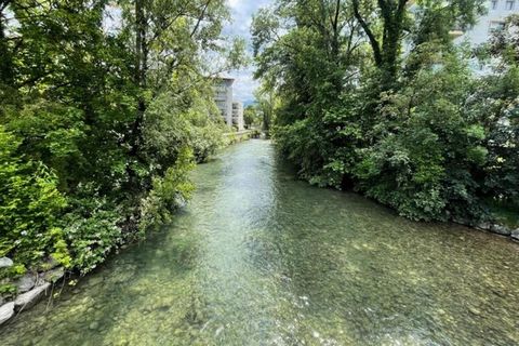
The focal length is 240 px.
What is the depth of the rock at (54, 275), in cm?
392.2
